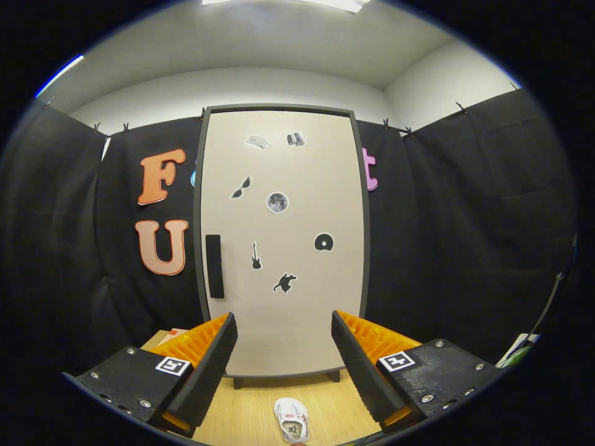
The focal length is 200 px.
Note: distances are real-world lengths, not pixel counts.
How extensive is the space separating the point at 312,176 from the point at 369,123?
1.05 meters

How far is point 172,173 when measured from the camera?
34.00 inches

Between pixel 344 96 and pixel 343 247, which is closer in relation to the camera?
pixel 343 247

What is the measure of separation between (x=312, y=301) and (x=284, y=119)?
49.2 centimetres

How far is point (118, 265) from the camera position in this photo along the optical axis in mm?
773

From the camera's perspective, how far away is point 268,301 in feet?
1.31

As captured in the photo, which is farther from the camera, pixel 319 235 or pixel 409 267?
pixel 409 267

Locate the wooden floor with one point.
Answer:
(248, 409)

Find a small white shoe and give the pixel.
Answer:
[291,420]

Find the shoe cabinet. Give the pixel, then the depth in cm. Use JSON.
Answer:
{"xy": [282, 186], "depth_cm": 41.9}

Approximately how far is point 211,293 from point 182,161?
856 mm

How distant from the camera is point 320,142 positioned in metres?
0.45

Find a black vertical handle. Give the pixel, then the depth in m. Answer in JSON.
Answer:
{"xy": [214, 266], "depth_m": 0.354}

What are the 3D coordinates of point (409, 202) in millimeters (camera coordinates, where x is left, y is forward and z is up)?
(-692, 1115, 151)

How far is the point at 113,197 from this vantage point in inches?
30.49

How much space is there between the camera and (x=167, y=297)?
0.83m

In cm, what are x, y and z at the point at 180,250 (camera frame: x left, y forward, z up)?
(55.5, 84.8, -14.8)

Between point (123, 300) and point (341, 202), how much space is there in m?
1.24

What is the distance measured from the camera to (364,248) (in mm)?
446

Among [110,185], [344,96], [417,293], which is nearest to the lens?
[110,185]

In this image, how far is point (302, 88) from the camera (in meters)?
1.40
